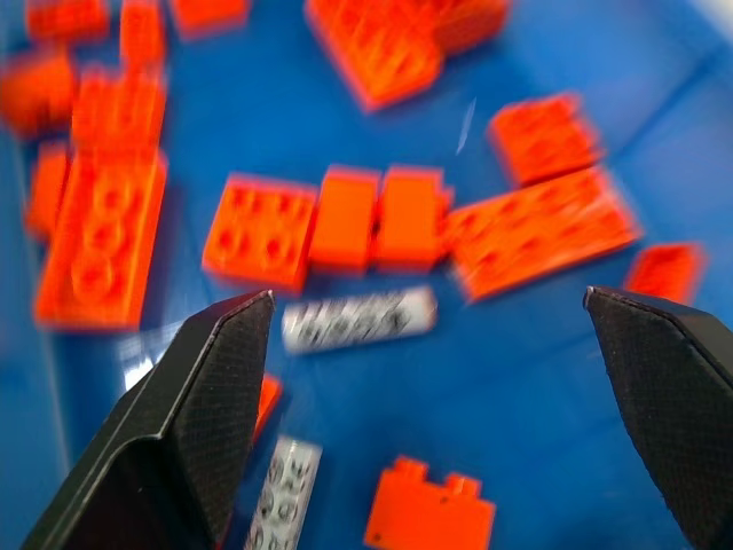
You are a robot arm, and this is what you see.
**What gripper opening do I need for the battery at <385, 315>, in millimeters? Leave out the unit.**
16

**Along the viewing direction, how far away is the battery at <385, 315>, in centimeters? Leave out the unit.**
14.7

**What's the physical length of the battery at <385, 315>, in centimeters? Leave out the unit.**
5.2

